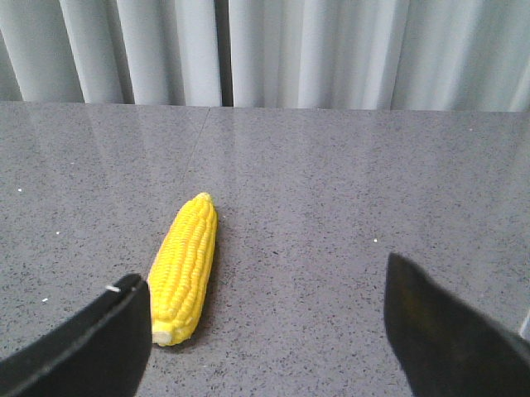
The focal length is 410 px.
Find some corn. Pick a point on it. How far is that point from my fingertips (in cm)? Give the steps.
Where the fingertips would meet: at (272, 300), depth ≈ 11.7 cm
Corn: at (179, 273), depth ≈ 32.5 cm
Ahead = object depth - fingertip depth = 32.5 - 11.7 = 20.8 cm
Right of the fingertips ≈ -6.9 cm
Down from the fingertips ≈ 3.5 cm
Straight-line distance = sqrt(ahead^2 + right^2 + down^2) = sqrt(20.8^2 + (-6.9)^2 + 3.5^2) = 22.2 cm
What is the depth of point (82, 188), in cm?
50.5
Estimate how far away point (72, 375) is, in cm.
7.3
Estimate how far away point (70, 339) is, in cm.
8.0
